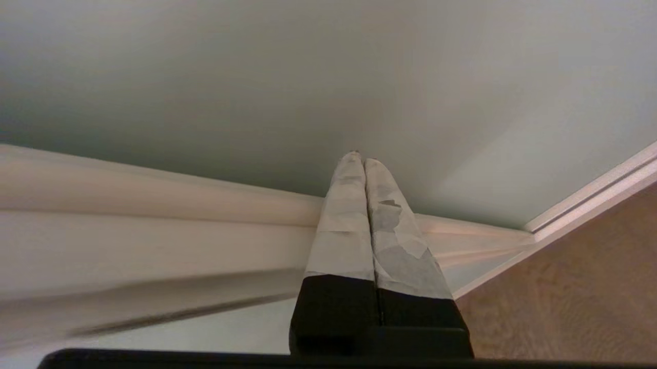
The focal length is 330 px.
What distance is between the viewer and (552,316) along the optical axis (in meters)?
0.754

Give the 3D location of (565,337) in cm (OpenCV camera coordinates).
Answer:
(53.1, 34.2, 73.4)

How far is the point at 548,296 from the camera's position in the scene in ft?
2.508

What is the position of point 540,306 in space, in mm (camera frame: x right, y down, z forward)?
(496, 284, 769)

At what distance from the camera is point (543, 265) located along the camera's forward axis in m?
0.780

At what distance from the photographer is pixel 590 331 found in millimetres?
714

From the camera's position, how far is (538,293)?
0.775 meters

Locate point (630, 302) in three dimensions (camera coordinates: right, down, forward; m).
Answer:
(0.634, 0.246, 0.689)

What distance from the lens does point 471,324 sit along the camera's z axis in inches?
32.81

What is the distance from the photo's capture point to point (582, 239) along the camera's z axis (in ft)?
2.458

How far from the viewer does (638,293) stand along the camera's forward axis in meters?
0.686

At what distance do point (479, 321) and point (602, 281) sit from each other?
28.1 centimetres

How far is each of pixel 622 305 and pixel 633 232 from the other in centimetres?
15.7

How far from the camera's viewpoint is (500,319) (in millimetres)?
806
